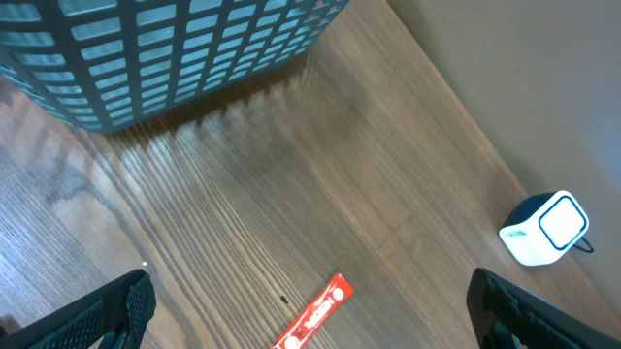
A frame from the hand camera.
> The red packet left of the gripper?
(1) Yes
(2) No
(1)
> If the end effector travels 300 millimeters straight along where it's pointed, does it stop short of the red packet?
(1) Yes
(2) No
(2)
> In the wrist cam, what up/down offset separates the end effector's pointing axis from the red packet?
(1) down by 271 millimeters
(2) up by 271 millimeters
(1)
